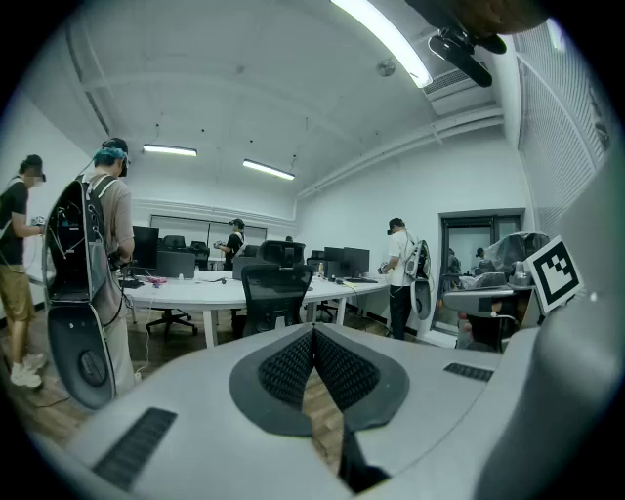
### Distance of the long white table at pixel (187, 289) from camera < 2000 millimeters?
Yes.

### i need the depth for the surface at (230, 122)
84.7 inches.

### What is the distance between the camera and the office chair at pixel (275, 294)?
39.2 inches.

